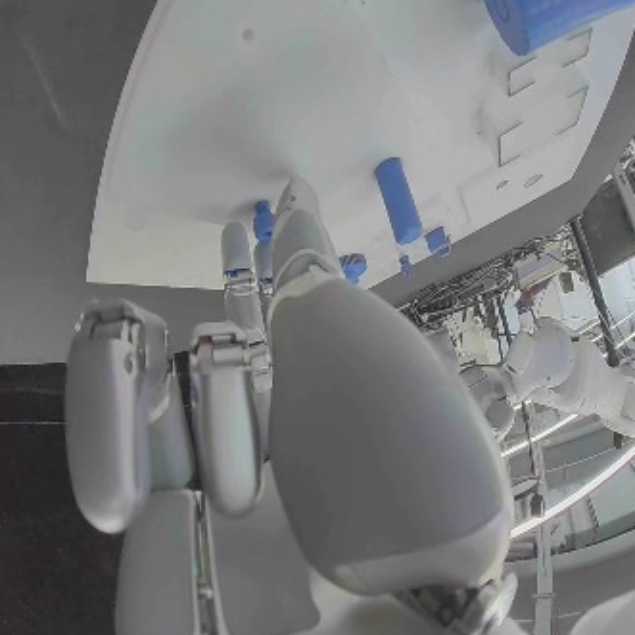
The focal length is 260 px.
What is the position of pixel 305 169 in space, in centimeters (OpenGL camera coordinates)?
(-0.7, 6.6, -13.6)

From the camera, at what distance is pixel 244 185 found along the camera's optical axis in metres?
0.133

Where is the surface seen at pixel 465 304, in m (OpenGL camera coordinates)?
(0.491, 0.031, -0.774)

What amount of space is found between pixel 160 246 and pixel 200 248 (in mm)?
30

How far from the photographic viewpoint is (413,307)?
0.813 metres

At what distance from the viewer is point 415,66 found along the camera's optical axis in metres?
0.088

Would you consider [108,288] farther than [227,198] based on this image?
Yes

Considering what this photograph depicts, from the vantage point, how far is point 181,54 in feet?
0.204

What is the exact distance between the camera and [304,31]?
0.226ft

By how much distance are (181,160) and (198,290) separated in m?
0.159

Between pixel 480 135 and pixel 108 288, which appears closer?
pixel 480 135

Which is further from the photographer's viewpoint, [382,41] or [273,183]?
[273,183]

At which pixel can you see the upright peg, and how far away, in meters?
(398, 198), 0.126 meters

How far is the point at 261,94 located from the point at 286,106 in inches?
0.50

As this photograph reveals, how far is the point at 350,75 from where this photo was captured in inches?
3.51

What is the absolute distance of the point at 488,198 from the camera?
221mm

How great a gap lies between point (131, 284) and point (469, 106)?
26.9 centimetres

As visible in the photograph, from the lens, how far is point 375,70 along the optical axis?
0.088 meters
